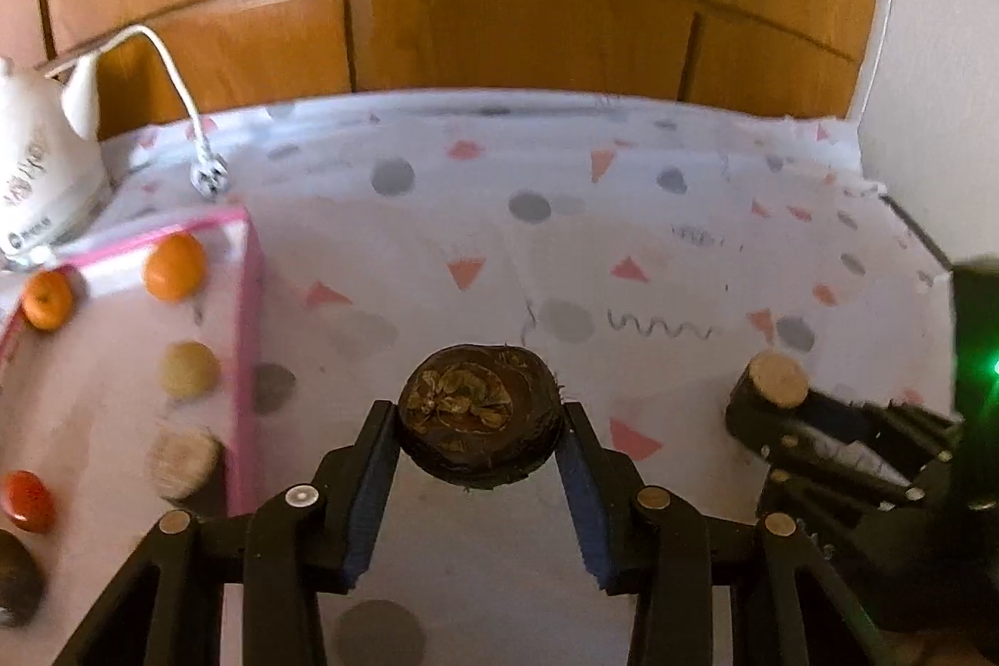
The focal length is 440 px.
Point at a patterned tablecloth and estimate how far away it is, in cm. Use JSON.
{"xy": [550, 240], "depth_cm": 28.4}
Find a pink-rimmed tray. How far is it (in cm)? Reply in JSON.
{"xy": [244, 341], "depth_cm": 17.7}
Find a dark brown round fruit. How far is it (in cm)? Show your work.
Pixel: (479, 413)
Endpoints: (397, 414), (562, 420)
Apparent size = √((562 - 397)² + (420 - 414)²) = 165 px
True size ≈ 4.3 cm
Distance from the camera = focal length · true size / apparent size = 440 · 4.3 / 165 = 11.5 cm
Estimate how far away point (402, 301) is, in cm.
23.2
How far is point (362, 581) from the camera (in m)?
0.125
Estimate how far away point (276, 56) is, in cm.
36.7
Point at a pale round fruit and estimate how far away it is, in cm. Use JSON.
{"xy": [190, 369], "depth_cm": 16.3}
